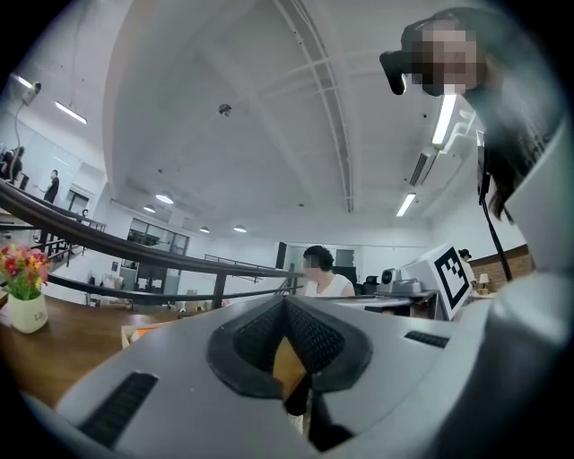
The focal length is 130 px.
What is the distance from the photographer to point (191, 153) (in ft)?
9.516

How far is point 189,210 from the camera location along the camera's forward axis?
5.449m

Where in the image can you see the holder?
[135, 334]

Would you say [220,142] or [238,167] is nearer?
[220,142]

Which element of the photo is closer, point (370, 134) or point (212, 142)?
point (370, 134)

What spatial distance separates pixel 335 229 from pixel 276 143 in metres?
3.599

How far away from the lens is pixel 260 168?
3.409 metres

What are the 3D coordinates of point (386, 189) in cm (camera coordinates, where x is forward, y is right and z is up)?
(336.1, 293.2, 116.0)

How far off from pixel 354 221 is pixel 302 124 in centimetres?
387.6

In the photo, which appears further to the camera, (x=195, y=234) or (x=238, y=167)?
(x=195, y=234)

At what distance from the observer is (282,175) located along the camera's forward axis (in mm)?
3557

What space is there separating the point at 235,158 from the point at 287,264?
466.6 centimetres

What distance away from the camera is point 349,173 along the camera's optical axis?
3.007 metres

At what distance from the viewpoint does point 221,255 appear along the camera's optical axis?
608.2 centimetres

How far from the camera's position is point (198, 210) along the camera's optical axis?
5439mm

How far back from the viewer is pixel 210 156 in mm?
3055

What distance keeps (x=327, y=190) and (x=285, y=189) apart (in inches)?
50.96

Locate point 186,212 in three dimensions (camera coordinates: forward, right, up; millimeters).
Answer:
(5397, -4596, 789)
